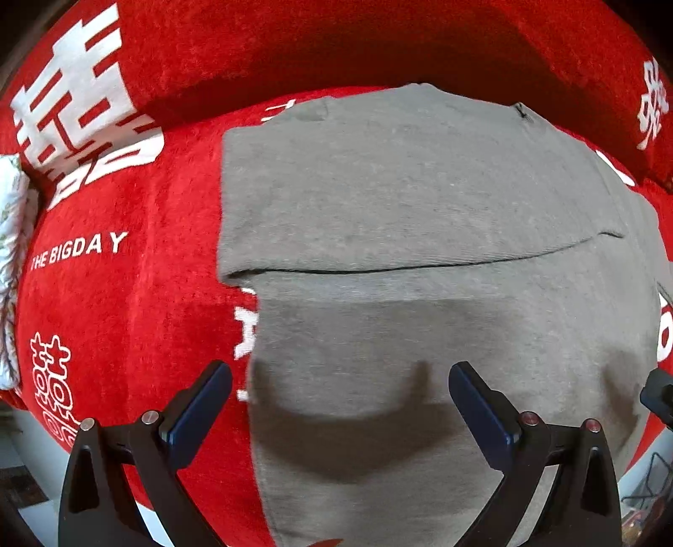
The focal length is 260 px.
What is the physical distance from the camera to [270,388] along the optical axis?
13.4 centimetres

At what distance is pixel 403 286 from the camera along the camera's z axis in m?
0.14

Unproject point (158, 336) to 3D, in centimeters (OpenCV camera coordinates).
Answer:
(-14.6, 4.1, 17.1)

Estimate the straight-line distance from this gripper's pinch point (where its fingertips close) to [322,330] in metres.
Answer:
0.02

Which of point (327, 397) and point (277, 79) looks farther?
point (277, 79)

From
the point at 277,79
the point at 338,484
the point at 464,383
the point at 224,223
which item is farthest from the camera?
the point at 277,79

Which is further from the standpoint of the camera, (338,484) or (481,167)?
(481,167)

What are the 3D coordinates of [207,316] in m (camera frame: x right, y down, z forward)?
(-0.091, 0.021, 0.163)

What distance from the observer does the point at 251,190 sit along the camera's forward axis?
0.17 m

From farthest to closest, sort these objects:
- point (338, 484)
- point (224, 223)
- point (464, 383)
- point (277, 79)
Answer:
point (277, 79), point (224, 223), point (338, 484), point (464, 383)

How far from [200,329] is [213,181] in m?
0.13

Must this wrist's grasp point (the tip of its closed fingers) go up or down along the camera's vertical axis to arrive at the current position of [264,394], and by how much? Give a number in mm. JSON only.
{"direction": "down", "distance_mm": 26}

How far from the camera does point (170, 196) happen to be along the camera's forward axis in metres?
0.22

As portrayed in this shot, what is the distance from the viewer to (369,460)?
12.1 cm

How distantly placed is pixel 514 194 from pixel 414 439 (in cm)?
17.9

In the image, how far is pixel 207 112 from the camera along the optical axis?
0.24 m

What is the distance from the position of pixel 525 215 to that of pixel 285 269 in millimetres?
168

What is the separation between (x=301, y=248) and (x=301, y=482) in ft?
0.45

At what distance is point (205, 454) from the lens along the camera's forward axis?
0.462 feet

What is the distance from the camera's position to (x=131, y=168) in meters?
0.24

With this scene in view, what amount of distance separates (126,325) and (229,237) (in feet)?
0.53

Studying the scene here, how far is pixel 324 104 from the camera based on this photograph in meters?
0.20

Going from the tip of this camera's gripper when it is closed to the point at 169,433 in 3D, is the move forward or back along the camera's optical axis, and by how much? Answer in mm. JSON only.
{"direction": "back", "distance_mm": 72}

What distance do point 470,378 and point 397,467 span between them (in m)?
0.07

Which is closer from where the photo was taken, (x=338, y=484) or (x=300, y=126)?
(x=338, y=484)

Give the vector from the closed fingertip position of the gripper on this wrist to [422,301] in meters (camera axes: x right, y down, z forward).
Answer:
(0.047, -0.026, 0.012)

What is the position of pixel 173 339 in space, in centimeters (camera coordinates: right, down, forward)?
(-12.6, 4.1, 16.6)
